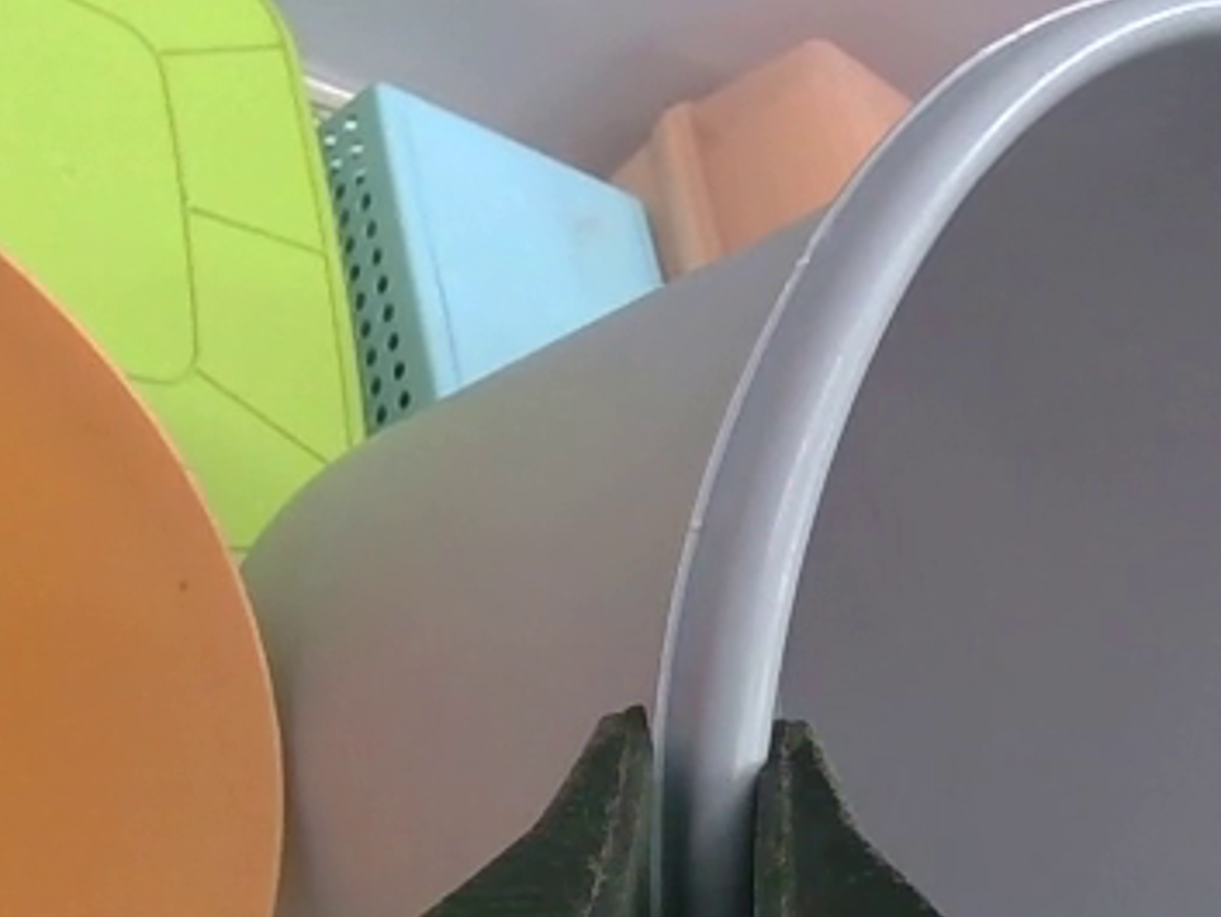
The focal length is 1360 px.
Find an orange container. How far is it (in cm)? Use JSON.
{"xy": [741, 160], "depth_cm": 76.4}
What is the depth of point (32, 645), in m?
0.28
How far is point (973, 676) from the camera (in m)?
0.30
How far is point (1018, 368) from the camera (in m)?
0.27
